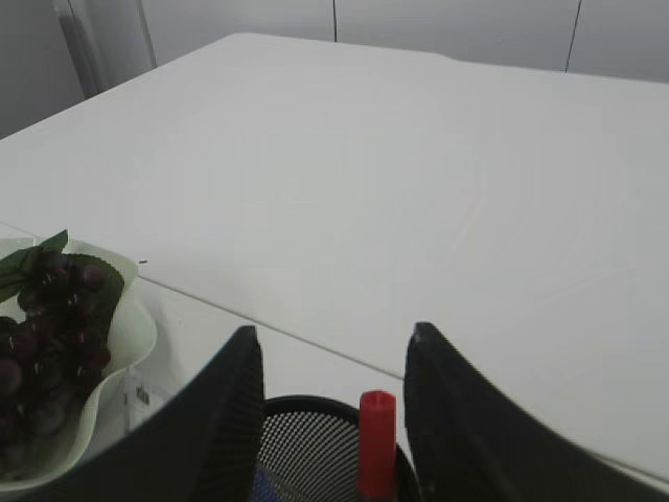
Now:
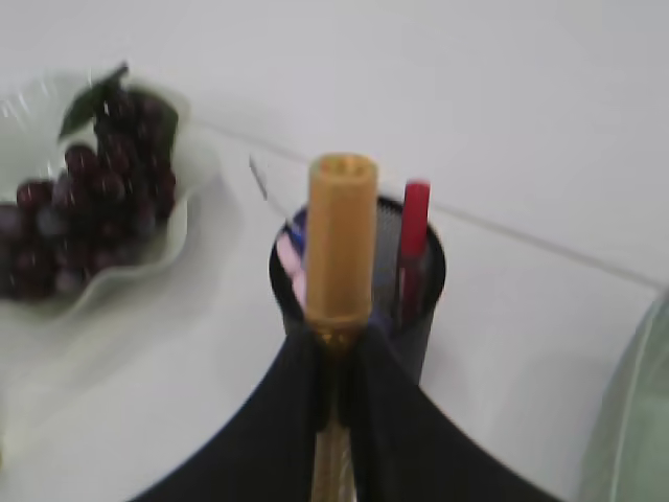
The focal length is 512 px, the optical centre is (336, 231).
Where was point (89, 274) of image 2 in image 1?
out of view
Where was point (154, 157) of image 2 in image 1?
[83, 331]
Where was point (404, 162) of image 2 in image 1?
[389, 329]
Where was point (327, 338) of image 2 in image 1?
moved
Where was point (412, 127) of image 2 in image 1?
[399, 286]
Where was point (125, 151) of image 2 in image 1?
[41, 327]
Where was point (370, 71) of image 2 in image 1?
[354, 225]
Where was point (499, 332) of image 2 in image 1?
out of view
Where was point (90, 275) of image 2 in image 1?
out of view
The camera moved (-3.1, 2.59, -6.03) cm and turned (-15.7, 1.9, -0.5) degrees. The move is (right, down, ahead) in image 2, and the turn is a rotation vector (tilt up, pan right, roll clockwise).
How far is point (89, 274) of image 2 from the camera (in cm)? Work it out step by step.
Same point in image 1: out of view, so can't triangulate
Depth by eye: about 31.6 cm
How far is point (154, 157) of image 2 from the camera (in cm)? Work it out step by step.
Same point in image 1: (83, 331)
Lens distortion: small
Without the rotation = (83, 331) rotated by (15.7, -1.9, 0.5) degrees = (65, 188)
Parallax in x = 65 - 154 = -89 px
Pixels from centre = 65 - 336 = -271 px
Depth = (focal length * move right - pixels from centre * move ahead) / parallax = (512 * (-3.1) - (-271) * (-6.03)) / (-89) = (-1587.2 - 1634.13) / (-89) = -3221.33 / (-89) = 36.2 cm
